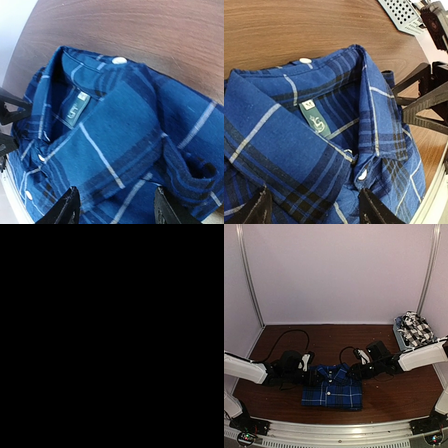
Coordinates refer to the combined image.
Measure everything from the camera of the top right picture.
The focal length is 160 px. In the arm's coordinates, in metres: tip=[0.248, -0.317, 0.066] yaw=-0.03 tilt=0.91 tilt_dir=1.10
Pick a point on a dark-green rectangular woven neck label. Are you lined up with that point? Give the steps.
Dark-green rectangular woven neck label: at (318, 124)
Where the gripper would land if it went straight down: (313, 196)
Error right in the picture ≈ 0.017 m
Error up in the picture ≈ 0.058 m
Picture right, in the arm's axes = (cos(yaw), sin(yaw)) = (cos(-0.03), sin(-0.03)) = (1.000, -0.030)
Picture up, in the arm's axes = (-sin(yaw), cos(yaw)) = (0.030, 1.000)
Move = error right × picture right + error up × picture up = 0.017 × (1.000, -0.030) + 0.058 × (0.030, 1.000) = (0.019, 0.057) m
Goal = tip + move = (0.248, -0.317) + (0.019, 0.057) = (0.267, -0.260) m
Distance to move = √(0.019² + 0.057²) = 0.060 m
Lined up (within 0.02 m)? 0.060 ≥ 0.02, so no
